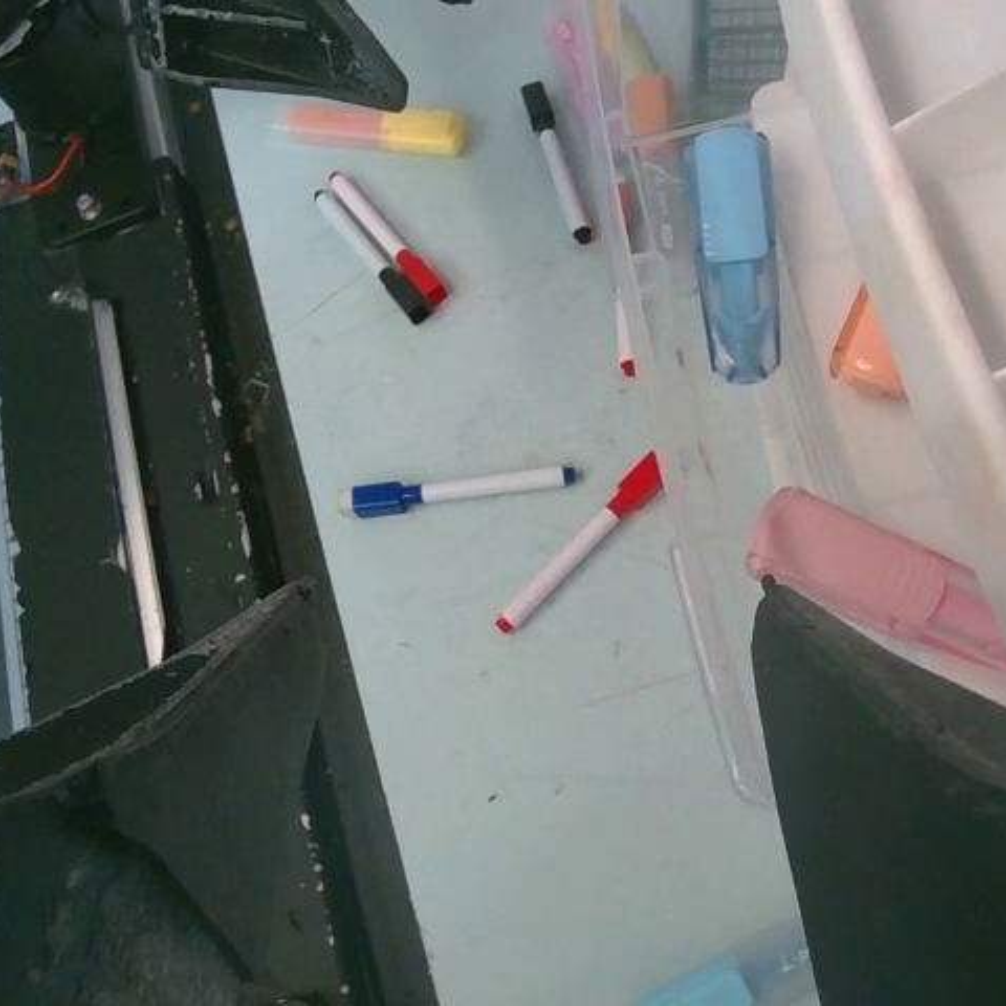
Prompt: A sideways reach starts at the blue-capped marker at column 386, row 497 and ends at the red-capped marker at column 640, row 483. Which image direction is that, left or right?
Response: right

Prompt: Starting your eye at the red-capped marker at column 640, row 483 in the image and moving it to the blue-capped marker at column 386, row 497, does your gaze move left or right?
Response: left

